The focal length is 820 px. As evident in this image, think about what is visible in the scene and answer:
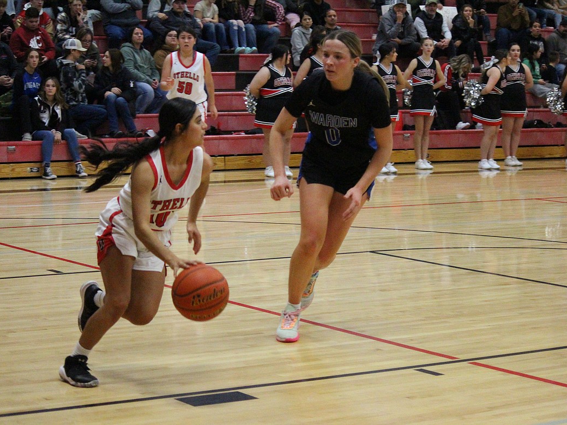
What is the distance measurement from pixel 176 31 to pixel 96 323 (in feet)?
34.1

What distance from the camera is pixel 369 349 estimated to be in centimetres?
373

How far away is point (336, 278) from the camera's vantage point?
17.4 feet

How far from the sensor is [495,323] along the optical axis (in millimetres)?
4168

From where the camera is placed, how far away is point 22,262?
576cm

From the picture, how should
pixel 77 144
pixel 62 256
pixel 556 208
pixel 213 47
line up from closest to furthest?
pixel 62 256
pixel 556 208
pixel 77 144
pixel 213 47

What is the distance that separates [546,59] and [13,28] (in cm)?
1080

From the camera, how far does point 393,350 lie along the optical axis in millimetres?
3697

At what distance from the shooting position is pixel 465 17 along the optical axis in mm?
16085

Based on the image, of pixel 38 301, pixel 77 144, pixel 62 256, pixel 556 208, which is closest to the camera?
pixel 38 301

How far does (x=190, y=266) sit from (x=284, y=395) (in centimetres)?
60

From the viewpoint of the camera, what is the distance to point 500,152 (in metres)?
15.4

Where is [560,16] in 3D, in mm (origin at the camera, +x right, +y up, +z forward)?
(6357, 4507, 18923)

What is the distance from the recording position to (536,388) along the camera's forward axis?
3.13 meters

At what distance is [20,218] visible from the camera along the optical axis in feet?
25.9

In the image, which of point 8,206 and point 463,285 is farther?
point 8,206

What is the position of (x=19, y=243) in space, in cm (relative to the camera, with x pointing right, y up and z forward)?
(-212, -25, 657)

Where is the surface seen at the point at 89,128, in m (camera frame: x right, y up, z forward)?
(-2.87, 1.24, 12.11)

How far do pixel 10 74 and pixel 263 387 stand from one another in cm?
1000

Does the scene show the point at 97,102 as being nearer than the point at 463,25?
Yes

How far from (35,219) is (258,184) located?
12.7 feet

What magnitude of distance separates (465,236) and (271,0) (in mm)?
9524

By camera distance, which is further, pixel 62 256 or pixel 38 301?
pixel 62 256
